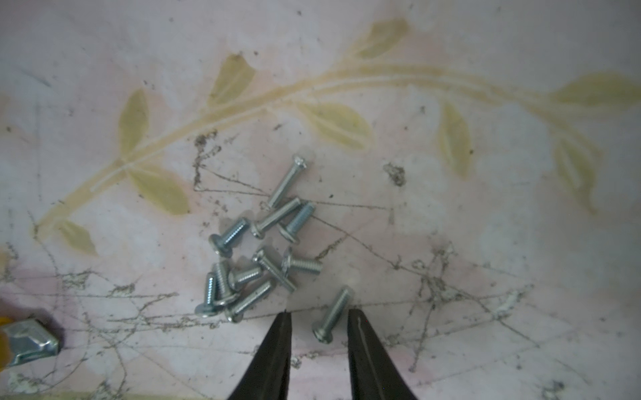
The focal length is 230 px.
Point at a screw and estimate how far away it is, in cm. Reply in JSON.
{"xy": [321, 327], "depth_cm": 9.9}
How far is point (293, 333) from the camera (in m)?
0.10
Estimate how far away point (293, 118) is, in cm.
8.7
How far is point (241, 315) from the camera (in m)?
0.10
